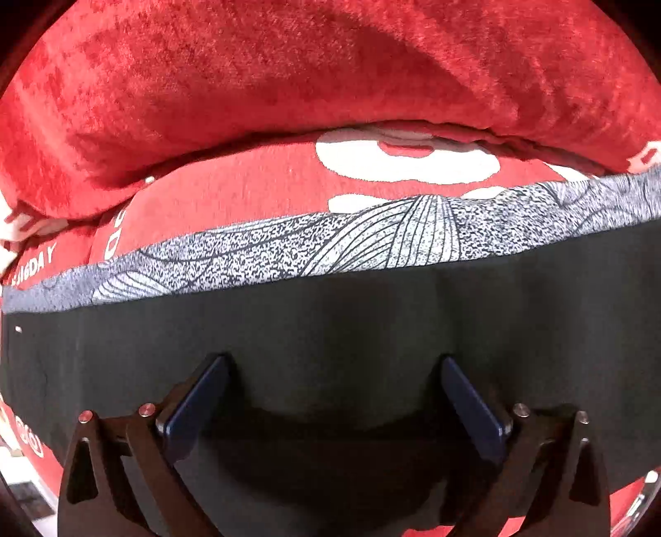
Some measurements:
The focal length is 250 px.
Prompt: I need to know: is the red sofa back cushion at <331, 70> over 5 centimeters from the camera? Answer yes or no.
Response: yes

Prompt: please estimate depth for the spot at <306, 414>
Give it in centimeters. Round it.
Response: 11 centimeters, roughly.

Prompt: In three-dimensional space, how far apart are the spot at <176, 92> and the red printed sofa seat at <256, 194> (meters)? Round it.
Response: Around 0.08 meters, point to point.

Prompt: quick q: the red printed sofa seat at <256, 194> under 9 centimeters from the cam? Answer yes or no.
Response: no

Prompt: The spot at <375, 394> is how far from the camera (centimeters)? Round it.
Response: It's roughly 10 centimeters from the lens.

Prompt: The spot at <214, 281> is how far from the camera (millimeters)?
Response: Close to 120 millimeters.

